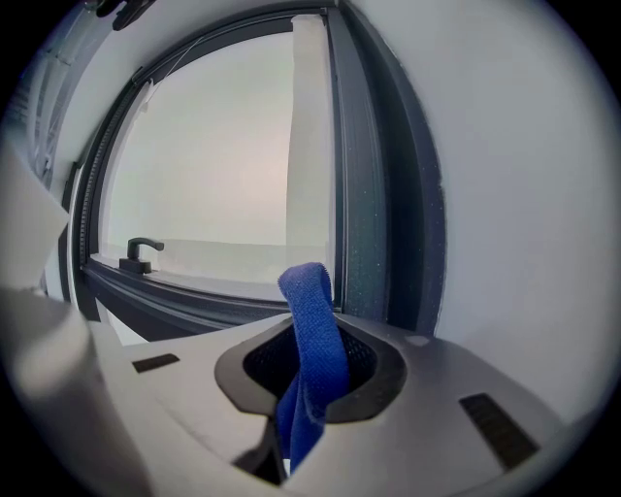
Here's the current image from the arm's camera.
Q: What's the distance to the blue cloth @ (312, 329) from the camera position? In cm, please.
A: 7.5 cm
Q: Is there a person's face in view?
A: No, no face is visible.
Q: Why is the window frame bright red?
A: It isn't red; the frame is dark grey.
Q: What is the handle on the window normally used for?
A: Opening and closing the window.
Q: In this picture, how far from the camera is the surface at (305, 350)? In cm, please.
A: 7.2 cm
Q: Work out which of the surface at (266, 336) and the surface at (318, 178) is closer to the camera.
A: The surface at (266, 336)
